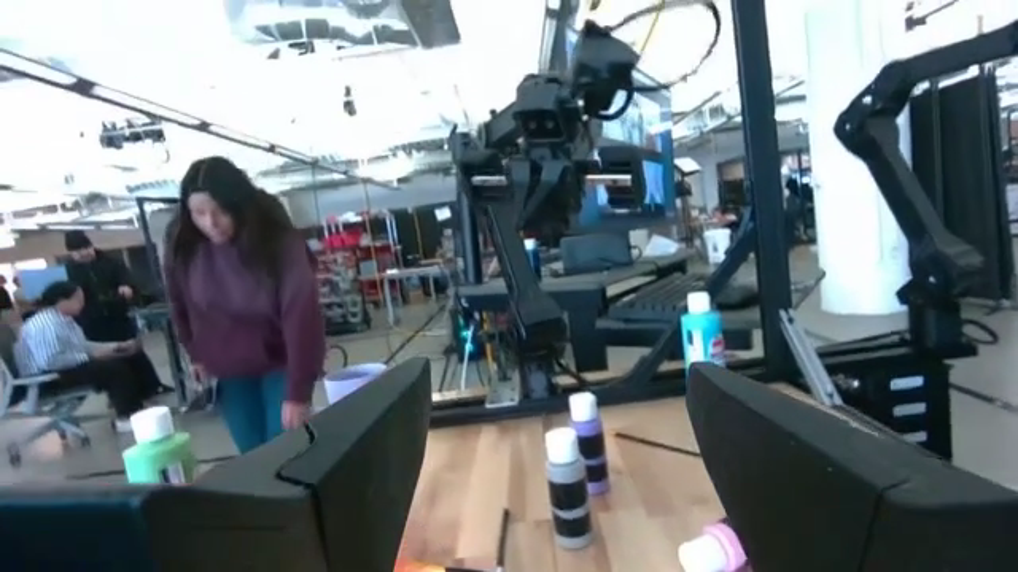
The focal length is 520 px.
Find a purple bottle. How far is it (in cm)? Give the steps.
Position in the image: (584, 415)
Opposite edges: (579, 392), (603, 493)
Span in pixels = √((603 - 579)² + (493 - 392)²) = 104 px
Real span ≈ 10.2 cm
Depth = focal length × real span / span in pixels = 520 × 10.2 / 104 = 51.0 cm
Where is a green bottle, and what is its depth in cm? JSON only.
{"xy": [161, 455], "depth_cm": 42.9}
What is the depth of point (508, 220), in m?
0.71
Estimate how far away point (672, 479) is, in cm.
51.2
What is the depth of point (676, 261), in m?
1.22
